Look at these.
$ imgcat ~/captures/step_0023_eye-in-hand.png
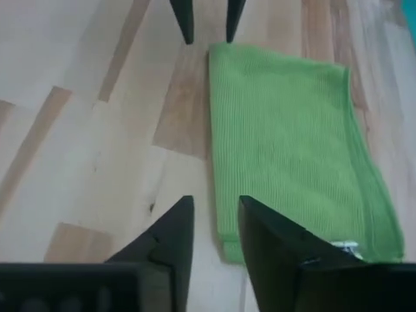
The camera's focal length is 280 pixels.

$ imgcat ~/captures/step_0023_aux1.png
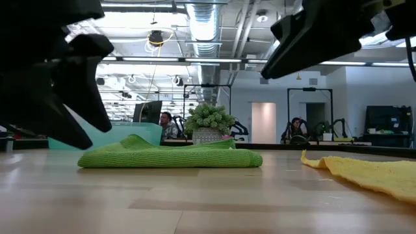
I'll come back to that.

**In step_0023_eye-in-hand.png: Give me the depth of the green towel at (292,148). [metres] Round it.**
Relative to the camera, the green towel at (292,148) sits at a depth of 0.26 m.

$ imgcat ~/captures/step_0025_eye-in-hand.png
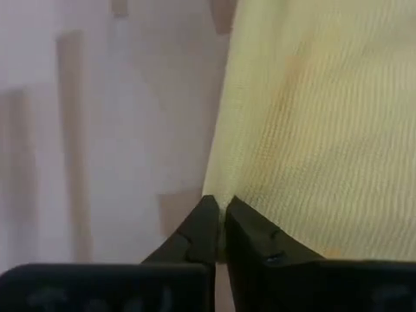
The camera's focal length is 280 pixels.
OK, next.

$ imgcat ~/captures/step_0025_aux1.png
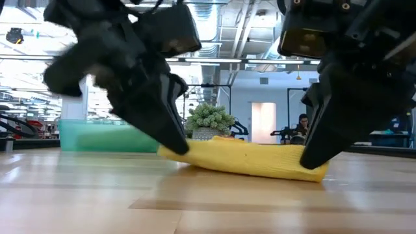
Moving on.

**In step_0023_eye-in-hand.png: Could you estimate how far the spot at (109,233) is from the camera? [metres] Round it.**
The spot at (109,233) lies at roughly 0.18 m from the camera.

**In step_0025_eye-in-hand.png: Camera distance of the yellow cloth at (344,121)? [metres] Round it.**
The distance between the lens and the yellow cloth at (344,121) is 0.12 m.

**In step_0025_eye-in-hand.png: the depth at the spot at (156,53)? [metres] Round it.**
The distance from the camera to the spot at (156,53) is 0.14 m.

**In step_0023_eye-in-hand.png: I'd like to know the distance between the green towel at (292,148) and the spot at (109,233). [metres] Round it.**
Taking depth into account, the green towel at (292,148) and the spot at (109,233) are 0.17 m apart.

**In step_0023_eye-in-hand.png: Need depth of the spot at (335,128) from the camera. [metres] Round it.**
The range from the camera to the spot at (335,128) is 0.29 m.

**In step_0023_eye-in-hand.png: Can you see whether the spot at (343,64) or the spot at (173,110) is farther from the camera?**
Between the spot at (343,64) and the spot at (173,110), the greater distance from the camera belongs to the spot at (343,64).

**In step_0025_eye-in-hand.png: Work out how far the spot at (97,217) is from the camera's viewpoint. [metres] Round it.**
From where the picture was taken, the spot at (97,217) is about 0.12 m away.

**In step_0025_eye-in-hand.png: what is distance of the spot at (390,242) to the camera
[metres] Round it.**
Measured from the camera, the spot at (390,242) is 0.11 m away.

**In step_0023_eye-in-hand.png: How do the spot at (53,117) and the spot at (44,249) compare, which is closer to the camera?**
In the comparison between the spot at (53,117) and the spot at (44,249), the closer to the camera is the spot at (44,249).

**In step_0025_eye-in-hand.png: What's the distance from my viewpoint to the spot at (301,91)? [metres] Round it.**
Relative to the camera, the spot at (301,91) sits at a depth of 0.13 m.

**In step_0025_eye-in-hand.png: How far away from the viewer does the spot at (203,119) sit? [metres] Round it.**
Seen from the camera, the spot at (203,119) lies at a depth of 0.13 m.

